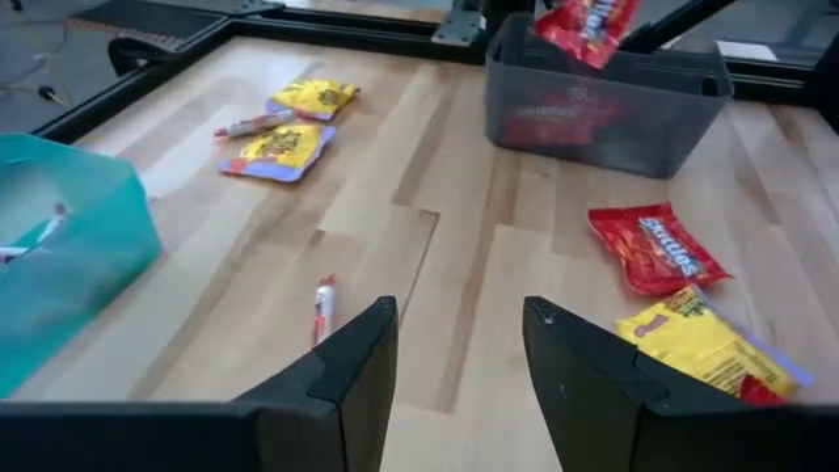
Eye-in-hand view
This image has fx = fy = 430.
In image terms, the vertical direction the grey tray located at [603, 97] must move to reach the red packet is up.
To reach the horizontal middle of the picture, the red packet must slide left.
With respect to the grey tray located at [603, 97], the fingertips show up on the left side of the frame.
